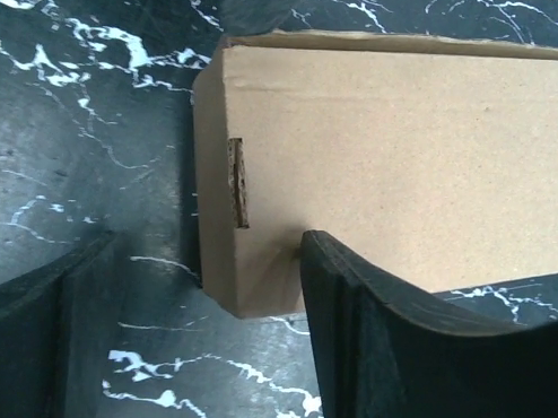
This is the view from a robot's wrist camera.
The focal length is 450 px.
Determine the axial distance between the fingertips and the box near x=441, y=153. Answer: 3.6 cm
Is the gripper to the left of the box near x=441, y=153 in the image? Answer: yes
